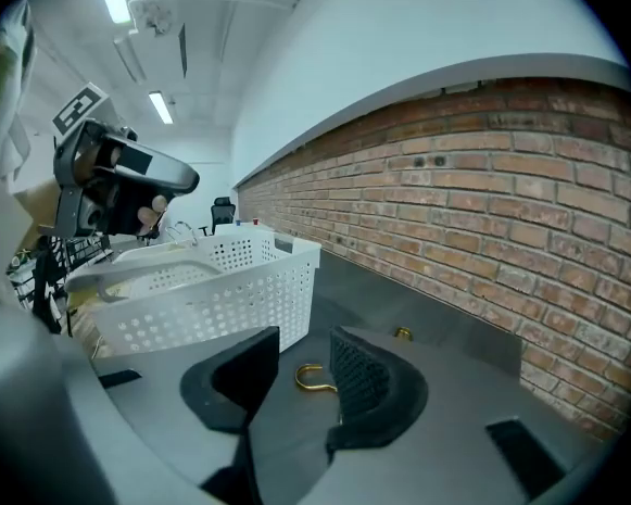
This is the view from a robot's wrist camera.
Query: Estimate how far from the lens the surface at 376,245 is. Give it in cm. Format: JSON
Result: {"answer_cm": 68.8}
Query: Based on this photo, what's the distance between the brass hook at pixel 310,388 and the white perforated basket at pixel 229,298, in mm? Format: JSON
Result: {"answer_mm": 206}
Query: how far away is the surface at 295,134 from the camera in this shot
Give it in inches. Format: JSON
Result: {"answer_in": 33.1}
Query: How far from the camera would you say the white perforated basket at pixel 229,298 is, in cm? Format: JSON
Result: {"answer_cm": 19.1}
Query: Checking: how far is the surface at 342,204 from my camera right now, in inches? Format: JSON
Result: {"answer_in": 32.4}
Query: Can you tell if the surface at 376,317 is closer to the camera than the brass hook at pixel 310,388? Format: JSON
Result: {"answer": false}
